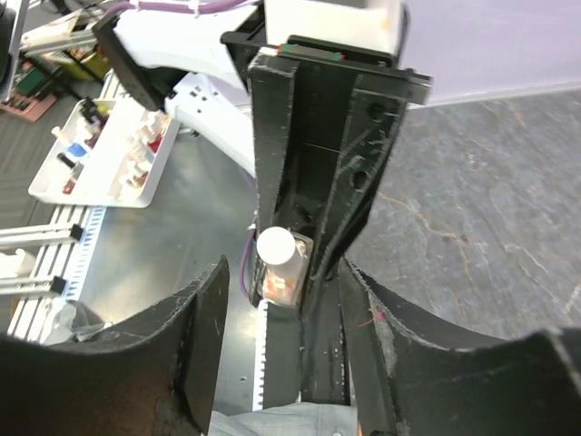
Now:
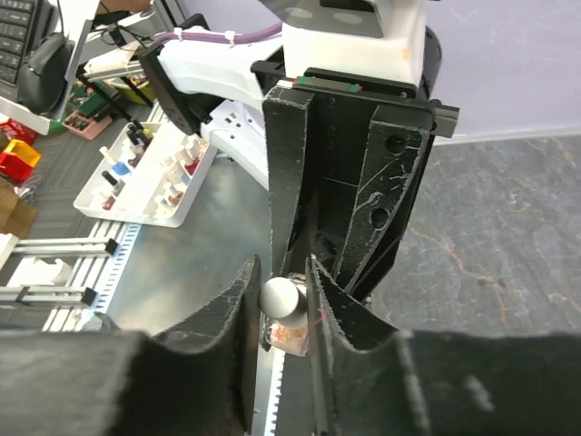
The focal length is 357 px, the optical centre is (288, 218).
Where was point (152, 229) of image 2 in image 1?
[119, 211]
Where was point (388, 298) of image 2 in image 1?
[361, 260]
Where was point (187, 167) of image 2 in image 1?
[150, 145]
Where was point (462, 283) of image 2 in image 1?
[428, 241]
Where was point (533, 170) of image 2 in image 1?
[488, 131]
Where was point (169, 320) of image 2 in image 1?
[145, 301]
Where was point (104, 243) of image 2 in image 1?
[68, 229]
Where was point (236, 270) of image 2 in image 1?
[211, 245]
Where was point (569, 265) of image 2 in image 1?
[522, 217]
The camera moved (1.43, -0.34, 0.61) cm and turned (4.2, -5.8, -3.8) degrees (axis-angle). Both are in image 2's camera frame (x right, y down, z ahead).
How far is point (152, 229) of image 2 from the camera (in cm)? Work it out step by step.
Match in image 1: (119, 211)
Lens distortion: small
Corrected for the turn = (119, 211) rotated by (-4.2, 5.8, 3.8) degrees = (161, 227)
Shift in x = 161 − 152 = 9 px, too small to triangulate
Estimated depth ≈ 73.7 cm
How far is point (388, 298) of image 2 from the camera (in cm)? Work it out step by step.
Match in image 1: (361, 260)
Lens distortion: small
Corrected for the turn = (361, 260) rotated by (-4.2, 5.8, 3.8) degrees = (397, 294)
Shift in x = 397 − 388 = 9 px, too small to triangulate
Estimated depth ≈ 53.9 cm
